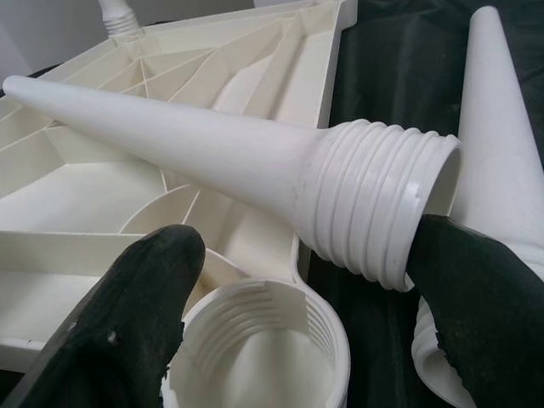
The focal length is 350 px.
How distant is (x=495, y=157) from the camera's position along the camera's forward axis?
0.467 ft

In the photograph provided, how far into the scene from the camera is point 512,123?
0.162 metres

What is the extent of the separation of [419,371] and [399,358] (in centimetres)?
1.5

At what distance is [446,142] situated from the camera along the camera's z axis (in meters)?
0.091

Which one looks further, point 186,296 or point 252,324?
point 252,324

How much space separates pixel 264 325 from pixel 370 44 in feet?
1.120

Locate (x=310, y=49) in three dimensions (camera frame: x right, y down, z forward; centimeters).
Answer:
(4.0, -15.2, 34.9)

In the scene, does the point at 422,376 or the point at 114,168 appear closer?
the point at 422,376

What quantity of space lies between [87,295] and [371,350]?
0.307 ft

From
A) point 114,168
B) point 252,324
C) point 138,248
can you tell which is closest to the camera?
point 138,248

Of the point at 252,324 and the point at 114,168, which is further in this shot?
the point at 114,168

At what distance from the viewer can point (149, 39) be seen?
40.6cm

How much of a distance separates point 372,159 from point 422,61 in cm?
28.4

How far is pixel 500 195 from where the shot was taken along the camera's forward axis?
12.3cm

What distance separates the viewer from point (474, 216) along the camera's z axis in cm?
12.0

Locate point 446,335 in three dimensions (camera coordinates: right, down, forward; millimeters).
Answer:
(38, 29, 74)

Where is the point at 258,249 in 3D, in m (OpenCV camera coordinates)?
(-0.006, 0.023, 0.156)

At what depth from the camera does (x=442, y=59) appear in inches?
12.58

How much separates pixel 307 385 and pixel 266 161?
7.6 cm

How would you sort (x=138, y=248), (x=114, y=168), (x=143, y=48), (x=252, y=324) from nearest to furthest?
1. (x=138, y=248)
2. (x=252, y=324)
3. (x=114, y=168)
4. (x=143, y=48)

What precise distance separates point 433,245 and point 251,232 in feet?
0.324

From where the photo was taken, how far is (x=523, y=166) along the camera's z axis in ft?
0.447

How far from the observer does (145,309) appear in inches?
2.57
